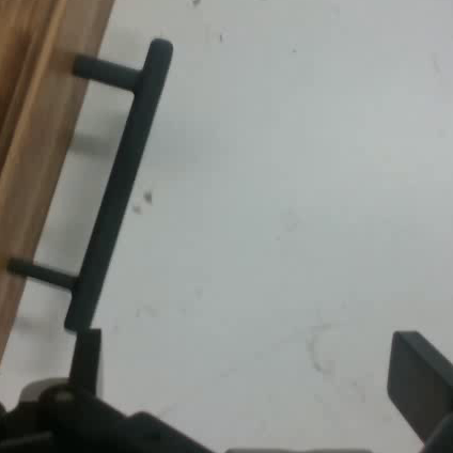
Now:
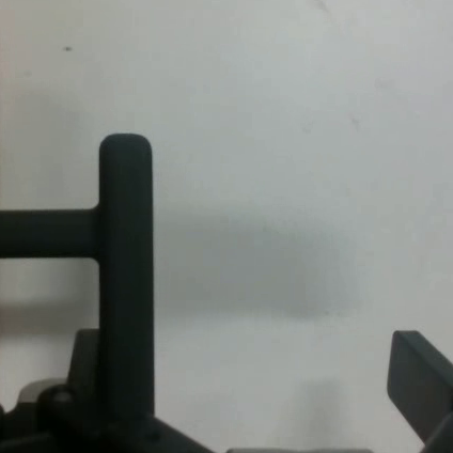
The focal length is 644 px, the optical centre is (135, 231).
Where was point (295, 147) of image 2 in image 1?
[408, 133]
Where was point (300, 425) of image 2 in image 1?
[371, 281]
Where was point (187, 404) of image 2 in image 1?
[310, 252]
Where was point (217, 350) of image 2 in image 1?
[335, 228]
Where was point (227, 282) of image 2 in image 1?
[350, 194]
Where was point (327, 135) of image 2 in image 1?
[428, 131]
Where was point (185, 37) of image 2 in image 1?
[363, 59]
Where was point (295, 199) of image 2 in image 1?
[401, 160]
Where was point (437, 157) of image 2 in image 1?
out of view
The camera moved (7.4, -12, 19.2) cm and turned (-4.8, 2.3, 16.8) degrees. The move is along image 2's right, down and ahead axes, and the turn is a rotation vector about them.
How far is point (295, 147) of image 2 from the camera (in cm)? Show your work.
In image 1: (408, 133)
Lens distortion: small
With the camera's turn undone = (408, 133) rotated by (4.8, -2.3, -16.8) degrees = (336, 8)
Parallax in y = 8 - 147 = -139 px
Pixels from centre = 8 - 231 = -223 px
Depth = (focal length * move down - pixels from centre * move ahead) / parallax = (644 * (-12) - (-223) * 19.2) / (-139) = (-7728 - (-4281.6)) / (-139) = -3446.4 / (-139) = 24.8 cm
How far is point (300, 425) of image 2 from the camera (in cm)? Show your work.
In image 1: (371, 281)
Lens distortion: small
With the camera's turn undone = (371, 281) rotated by (4.8, -2.3, -16.8) degrees = (339, 162)
Parallax in y = 162 - 425 = -263 px
Pixels from centre = 162 - 231 = -69 px
Depth = (focal length * move down - pixels from centre * move ahead) / parallax = (644 * (-12) - (-69) * 19.2) / (-263) = (-7728 - (-1324.8)) / (-263) = -6403.2 / (-263) = 24.3 cm
